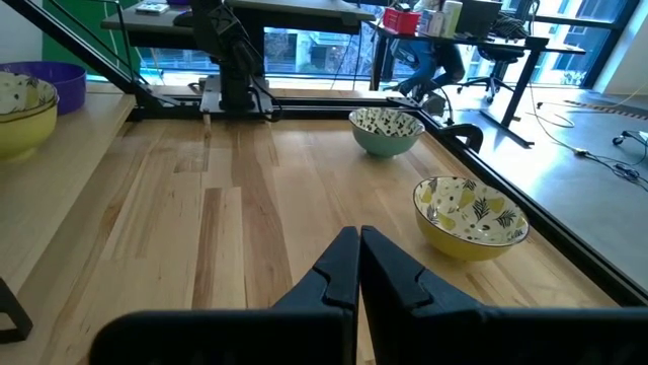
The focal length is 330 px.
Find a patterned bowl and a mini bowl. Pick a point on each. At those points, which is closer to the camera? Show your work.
Patterned bowl: pixel (473, 223), depth ≈ 39.2 cm
Mini bowl: pixel (392, 141), depth ≈ 49.9 cm
Comparison: 39.2 < 49.9
Closer: patterned bowl
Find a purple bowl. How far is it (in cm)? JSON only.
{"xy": [73, 79], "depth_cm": 43.4}
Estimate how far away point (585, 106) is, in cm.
386.2
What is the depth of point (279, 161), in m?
0.496
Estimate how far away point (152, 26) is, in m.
0.899
